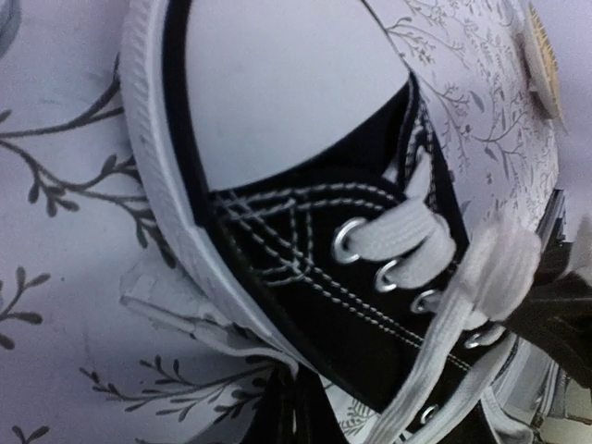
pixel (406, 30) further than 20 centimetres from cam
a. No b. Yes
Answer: a.
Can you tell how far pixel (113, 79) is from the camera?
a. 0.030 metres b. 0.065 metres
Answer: b.
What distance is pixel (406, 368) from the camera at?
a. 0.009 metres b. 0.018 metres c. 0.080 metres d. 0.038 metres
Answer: c.
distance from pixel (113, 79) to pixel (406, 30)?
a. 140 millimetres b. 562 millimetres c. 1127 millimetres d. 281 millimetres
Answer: a.
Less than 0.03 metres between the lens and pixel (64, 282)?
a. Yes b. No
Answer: b.
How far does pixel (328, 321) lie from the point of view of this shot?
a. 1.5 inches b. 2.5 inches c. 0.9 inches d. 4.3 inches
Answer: b.
